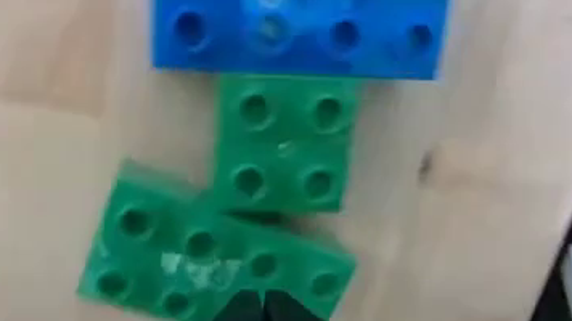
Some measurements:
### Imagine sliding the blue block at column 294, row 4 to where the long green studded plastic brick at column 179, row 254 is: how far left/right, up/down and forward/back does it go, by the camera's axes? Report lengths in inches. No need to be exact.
1 inch left / 2 inches down / 1 inch forward

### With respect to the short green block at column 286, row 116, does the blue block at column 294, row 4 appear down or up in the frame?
up

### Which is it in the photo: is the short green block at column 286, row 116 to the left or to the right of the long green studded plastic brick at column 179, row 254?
right

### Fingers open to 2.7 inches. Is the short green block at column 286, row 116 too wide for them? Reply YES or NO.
NO

